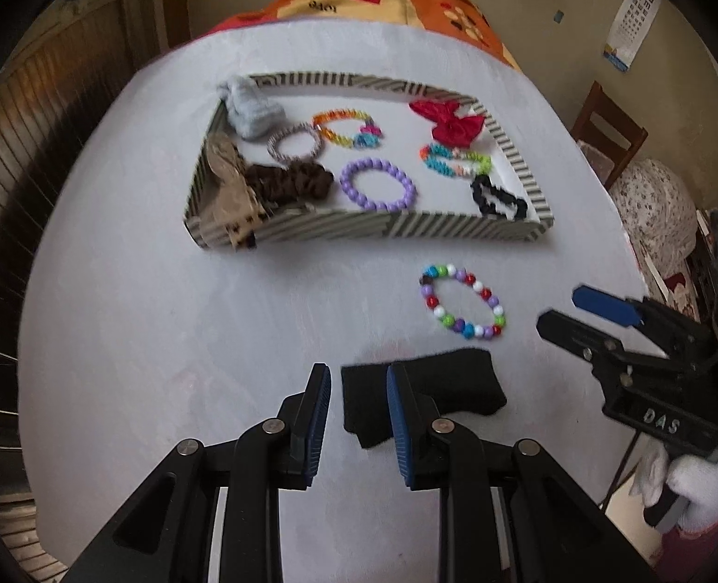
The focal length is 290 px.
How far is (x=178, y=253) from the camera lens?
0.19 meters

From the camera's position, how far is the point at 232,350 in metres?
0.18

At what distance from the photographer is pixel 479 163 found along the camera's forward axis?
0.29 meters

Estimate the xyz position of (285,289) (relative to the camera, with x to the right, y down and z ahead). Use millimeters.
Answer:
(-52, -1, 198)

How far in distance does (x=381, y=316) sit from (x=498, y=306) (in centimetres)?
10.3

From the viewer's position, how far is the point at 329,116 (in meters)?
0.28

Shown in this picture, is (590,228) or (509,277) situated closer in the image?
(509,277)

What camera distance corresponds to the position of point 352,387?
166 millimetres

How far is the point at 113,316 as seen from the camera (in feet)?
0.53

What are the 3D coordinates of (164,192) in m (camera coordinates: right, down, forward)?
(-0.182, -0.094, 0.210)

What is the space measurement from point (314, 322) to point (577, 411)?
26.8 cm

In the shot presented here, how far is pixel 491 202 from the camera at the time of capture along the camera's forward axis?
254 millimetres

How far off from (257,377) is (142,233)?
0.534ft

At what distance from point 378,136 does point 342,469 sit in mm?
310

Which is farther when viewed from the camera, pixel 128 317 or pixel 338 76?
pixel 338 76

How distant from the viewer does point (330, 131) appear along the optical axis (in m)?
0.26

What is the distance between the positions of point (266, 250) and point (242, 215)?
54 millimetres

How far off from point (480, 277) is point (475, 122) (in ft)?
0.65

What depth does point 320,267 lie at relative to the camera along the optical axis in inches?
8.23

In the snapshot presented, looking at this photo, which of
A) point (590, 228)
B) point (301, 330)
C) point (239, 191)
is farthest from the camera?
point (590, 228)

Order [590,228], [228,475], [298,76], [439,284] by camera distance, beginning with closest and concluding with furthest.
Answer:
[228,475], [439,284], [298,76], [590,228]

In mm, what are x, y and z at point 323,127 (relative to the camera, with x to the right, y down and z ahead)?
(-37, -173, 266)

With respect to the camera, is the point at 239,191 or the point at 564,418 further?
the point at 564,418
